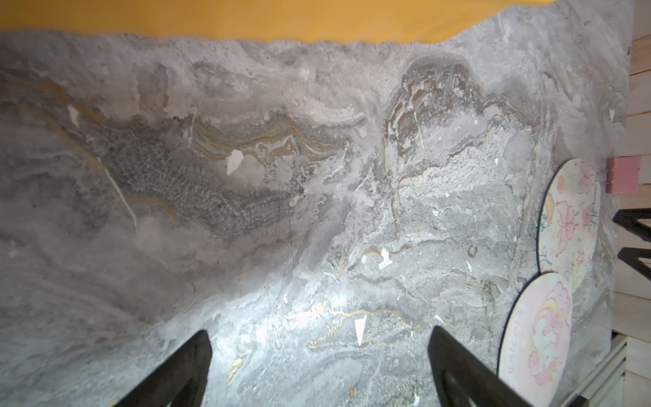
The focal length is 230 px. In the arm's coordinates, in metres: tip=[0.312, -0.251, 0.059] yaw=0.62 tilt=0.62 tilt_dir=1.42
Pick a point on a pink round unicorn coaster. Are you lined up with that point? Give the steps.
Pink round unicorn coaster: pixel (568, 222)
Where the gripper would land if lowered straight down: (288, 296)
Gap right in the picture ≈ 0.366 m
Gap up in the picture ≈ 0.022 m
Picture right, in the arm's axes = (cos(yaw), sin(yaw)) = (cos(0.62), sin(0.62)) = (0.814, 0.581)
Picture up, in the arm's axes = (-sin(yaw), cos(yaw)) = (-0.581, 0.814)
Move = gap right × picture right + gap up × picture up = 0.366 × (0.814, 0.581) + 0.022 × (-0.581, 0.814) = (0.285, 0.231) m
Goal = tip + move = (0.312, -0.251) + (0.285, 0.231) = (0.597, -0.020) m
Length of the move = √(0.285² + 0.231²) = 0.367 m
Lined up (within 0.02 m)? 0.367 ≥ 0.02, so no
